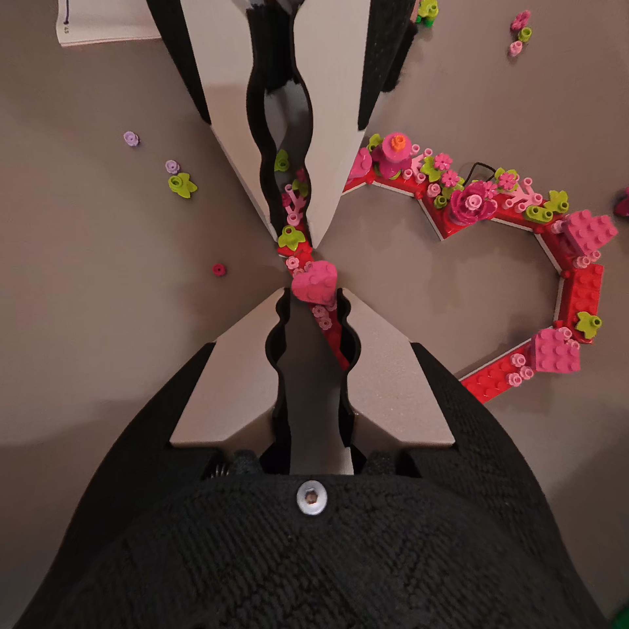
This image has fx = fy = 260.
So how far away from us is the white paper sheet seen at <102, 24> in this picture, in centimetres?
Roughly 17 cm
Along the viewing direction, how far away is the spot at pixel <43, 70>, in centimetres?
Roughly 17 cm
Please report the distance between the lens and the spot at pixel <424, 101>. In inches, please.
Roughly 7 in
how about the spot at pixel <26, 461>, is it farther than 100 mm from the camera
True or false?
True
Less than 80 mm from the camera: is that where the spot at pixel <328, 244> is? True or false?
False
